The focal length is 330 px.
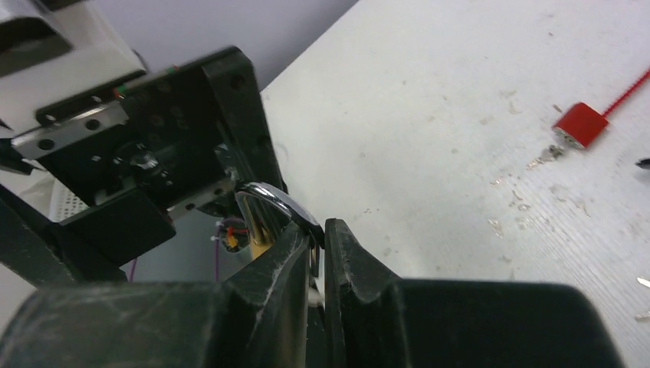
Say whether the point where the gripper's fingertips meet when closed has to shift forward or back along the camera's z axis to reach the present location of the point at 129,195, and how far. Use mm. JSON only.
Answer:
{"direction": "forward", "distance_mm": 27}

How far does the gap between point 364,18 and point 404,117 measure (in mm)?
235

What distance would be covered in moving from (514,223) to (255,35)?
54.8 centimetres

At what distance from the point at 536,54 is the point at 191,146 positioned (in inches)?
15.57

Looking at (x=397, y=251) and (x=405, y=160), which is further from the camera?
(x=405, y=160)

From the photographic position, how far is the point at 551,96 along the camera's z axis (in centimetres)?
35.3

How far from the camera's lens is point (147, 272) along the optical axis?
2.298 feet

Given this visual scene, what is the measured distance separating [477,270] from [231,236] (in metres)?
0.373

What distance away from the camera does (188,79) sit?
154 millimetres

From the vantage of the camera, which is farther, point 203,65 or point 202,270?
point 202,270

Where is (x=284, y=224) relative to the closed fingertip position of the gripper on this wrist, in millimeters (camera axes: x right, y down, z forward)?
(-13, 0, -4)

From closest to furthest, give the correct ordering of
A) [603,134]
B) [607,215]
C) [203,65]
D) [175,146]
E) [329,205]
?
1. [203,65]
2. [175,146]
3. [607,215]
4. [603,134]
5. [329,205]

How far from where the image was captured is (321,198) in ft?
1.612

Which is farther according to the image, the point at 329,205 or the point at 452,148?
the point at 329,205

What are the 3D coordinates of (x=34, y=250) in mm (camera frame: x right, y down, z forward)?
(-123, 28, 140)

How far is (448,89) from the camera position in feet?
1.407

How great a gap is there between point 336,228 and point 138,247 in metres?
0.139

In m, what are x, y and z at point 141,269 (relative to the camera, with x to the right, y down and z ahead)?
(-0.393, 0.187, 0.717)

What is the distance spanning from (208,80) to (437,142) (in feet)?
1.073

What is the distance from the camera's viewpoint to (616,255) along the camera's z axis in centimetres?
27.9

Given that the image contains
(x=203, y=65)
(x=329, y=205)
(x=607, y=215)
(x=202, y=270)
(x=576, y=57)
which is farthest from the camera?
(x=202, y=270)

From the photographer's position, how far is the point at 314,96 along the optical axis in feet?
1.903

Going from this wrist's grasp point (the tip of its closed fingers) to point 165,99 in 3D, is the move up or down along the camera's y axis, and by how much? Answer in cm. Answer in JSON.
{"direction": "up", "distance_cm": 5.8}

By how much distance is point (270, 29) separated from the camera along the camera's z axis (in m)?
0.635

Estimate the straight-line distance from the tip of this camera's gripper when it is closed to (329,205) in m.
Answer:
0.329

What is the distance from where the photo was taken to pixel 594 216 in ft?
0.974

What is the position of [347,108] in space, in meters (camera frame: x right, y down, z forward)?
(0.039, -0.118, 0.523)
